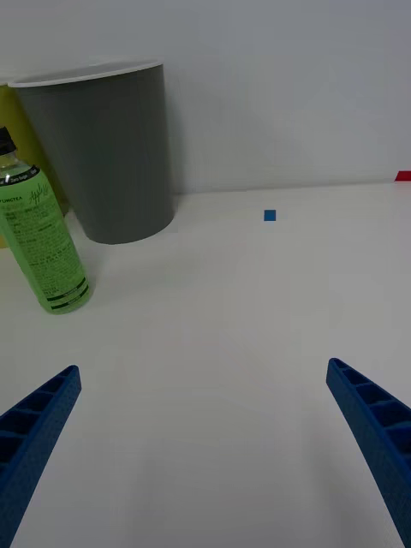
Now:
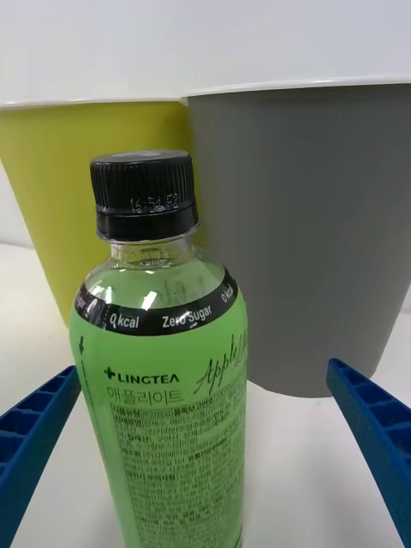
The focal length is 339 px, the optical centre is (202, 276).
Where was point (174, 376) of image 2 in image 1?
[20, 197]
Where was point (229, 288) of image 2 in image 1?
[34, 169]
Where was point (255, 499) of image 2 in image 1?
[99, 280]
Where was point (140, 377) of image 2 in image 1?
[9, 199]
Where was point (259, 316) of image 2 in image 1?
[88, 200]
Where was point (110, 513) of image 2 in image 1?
[31, 302]
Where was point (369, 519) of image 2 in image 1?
[148, 272]
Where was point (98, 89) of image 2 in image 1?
out of view
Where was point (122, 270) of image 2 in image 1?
out of view
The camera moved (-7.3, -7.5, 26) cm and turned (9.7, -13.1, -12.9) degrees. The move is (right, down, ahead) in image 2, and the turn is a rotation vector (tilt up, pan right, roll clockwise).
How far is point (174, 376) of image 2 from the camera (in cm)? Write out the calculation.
In image 1: (20, 197)
Lens distortion: small
With the camera's turn undone = (20, 197) rotated by (-9.7, 13.1, 12.9) degrees = (127, 233)
Parallax in y = 233 - 376 = -143 px
Pixels from centre = 233 - 276 = -43 px
Depth = (focal length · move down - pixels from centre · move ahead) / parallax = (339 · (-7.5) - (-43) · 26) / (-143) = (-2542.5 - (-1118)) / (-143) = -1424.5 / (-143) = 10.0 cm
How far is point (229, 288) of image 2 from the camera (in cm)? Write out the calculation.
In image 1: (34, 169)
Lens distortion: small
With the camera's turn undone = (34, 169) rotated by (-9.7, 13.1, 12.9) degrees = (145, 212)
Parallax in x = 145 - 229 = -84 px
Pixels from centre = 145 - 202 = -57 px
Depth = (focal length · move right - pixels from centre · move ahead) / parallax = (339 · (-7.3) - (-57) · 26) / (-84) = (-2474.7 - (-1482)) / (-84) = -992.7 / (-84) = 11.8 cm
